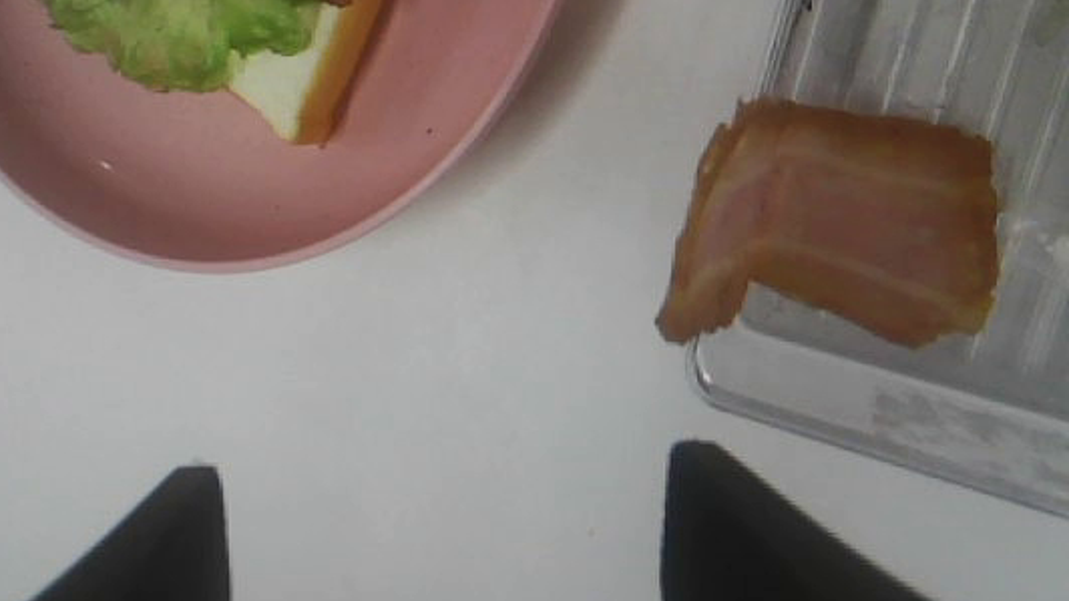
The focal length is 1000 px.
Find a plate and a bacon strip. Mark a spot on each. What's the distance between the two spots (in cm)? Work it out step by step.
Plate: at (173, 179), depth ≈ 29.1 cm
Bacon strip: at (861, 216), depth ≈ 23.2 cm
Difference across the image ≈ 17.4 cm
Depth difference = 29.1 − 23.2 = 5.9 cm
Straight-line distance = √(difference across the image² + depth difference²) = √(17.4² + 5.9²) = 18.4 cm
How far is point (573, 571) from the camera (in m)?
0.275
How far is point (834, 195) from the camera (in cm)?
23.3
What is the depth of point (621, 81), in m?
0.256
